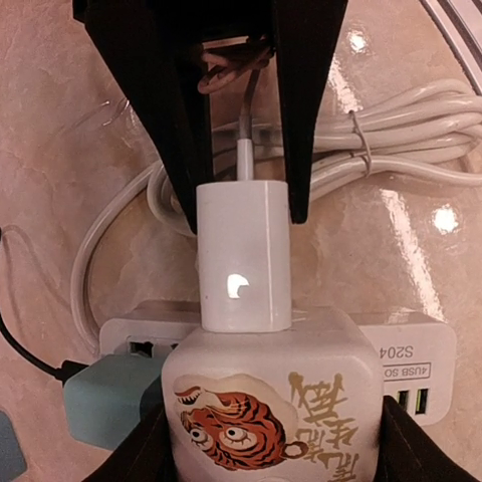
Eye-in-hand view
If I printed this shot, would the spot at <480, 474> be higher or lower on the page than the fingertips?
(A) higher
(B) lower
B
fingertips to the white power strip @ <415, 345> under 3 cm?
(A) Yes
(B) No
B
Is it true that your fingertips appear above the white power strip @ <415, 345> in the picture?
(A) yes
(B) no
B
